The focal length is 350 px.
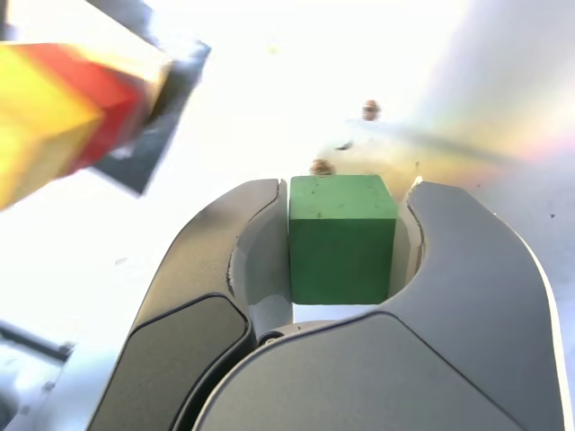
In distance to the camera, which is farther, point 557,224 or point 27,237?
point 27,237

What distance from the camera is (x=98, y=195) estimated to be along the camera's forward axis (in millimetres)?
210

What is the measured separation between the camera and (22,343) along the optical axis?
11.15 inches

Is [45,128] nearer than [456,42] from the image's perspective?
Yes

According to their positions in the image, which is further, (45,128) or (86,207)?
(86,207)

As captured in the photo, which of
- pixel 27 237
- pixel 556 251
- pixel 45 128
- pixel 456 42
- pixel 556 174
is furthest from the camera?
pixel 27 237

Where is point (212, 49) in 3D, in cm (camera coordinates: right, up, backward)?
(-3.5, 7.9, -16.6)

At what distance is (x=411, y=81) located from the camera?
167 mm

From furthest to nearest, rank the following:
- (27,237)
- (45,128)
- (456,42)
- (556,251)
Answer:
(27,237)
(556,251)
(456,42)
(45,128)

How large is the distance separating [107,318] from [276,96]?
0.678 ft

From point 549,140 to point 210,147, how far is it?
174 mm

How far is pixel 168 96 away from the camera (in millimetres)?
178

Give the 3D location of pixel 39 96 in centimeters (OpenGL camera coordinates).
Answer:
(-9.0, 4.4, -12.8)

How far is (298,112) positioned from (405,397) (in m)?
0.150

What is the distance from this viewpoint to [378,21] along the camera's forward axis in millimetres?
155

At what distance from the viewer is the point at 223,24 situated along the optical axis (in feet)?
0.526

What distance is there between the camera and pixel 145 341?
66mm

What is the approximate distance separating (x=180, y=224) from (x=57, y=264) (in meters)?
0.099

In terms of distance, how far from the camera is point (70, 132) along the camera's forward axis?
13.2 centimetres

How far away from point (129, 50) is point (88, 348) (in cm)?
23.4

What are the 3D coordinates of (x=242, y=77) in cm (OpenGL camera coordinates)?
(-2.1, 6.8, -17.1)

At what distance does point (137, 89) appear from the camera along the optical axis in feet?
0.582

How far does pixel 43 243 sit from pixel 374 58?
0.232 meters
